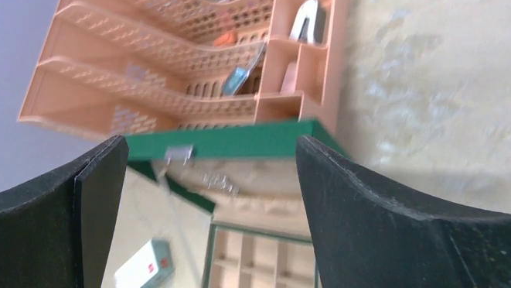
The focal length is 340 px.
<question>Give the depth of the rack at x=104, y=56 relative to the camera. Use centimetres.</question>
<answer>53.4 cm</answer>
<question>How far must the end effector move forward until its tips are level with the box at x=264, y=230? Use centimetres.</question>
<answer>5.7 cm</answer>
<question>In the left-right direction, how far is the rack at x=104, y=56 from the fingers? Use centimetres.</question>
<answer>17.3 cm left</answer>
<question>Where's the box at x=264, y=230 relative to the claw, left or right?</question>
<answer>right</answer>
